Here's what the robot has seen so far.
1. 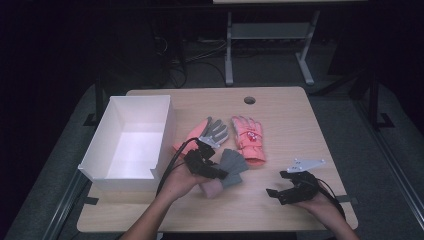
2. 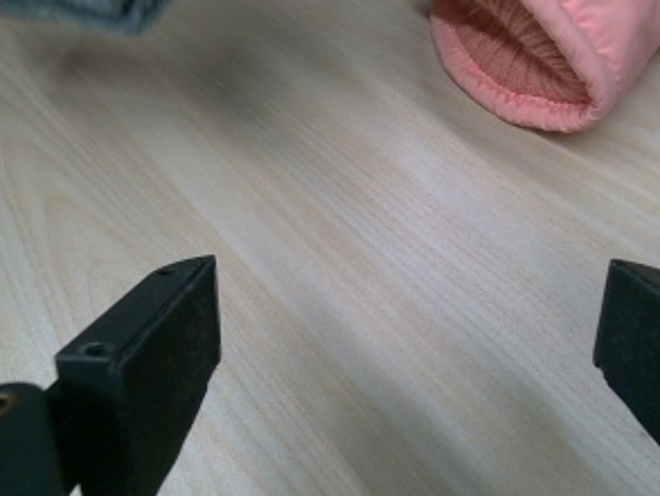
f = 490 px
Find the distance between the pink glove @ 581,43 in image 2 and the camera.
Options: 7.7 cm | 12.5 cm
12.5 cm
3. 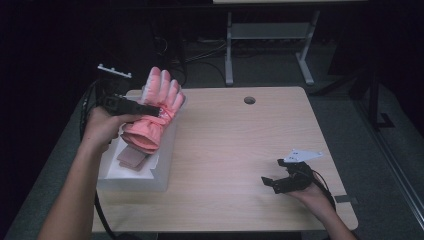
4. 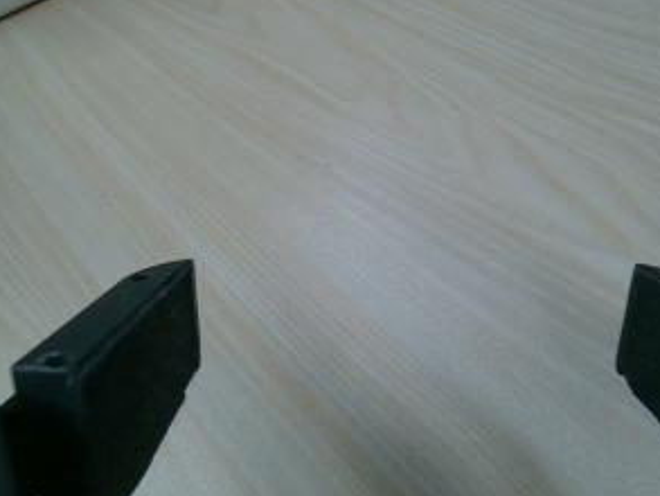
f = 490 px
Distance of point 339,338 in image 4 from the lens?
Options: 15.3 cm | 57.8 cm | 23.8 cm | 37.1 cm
15.3 cm
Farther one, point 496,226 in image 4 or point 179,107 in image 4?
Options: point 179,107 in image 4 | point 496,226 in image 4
point 179,107 in image 4
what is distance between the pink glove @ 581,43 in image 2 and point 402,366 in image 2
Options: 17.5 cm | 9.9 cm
9.9 cm
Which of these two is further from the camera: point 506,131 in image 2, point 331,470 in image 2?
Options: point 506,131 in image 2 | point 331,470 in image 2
point 506,131 in image 2
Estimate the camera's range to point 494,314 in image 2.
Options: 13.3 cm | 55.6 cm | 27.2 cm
13.3 cm
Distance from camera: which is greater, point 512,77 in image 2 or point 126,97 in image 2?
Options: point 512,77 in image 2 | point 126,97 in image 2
point 126,97 in image 2
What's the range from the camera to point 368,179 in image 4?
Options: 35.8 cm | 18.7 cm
18.7 cm
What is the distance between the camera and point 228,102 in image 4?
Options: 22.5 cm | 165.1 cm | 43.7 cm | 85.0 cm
22.5 cm
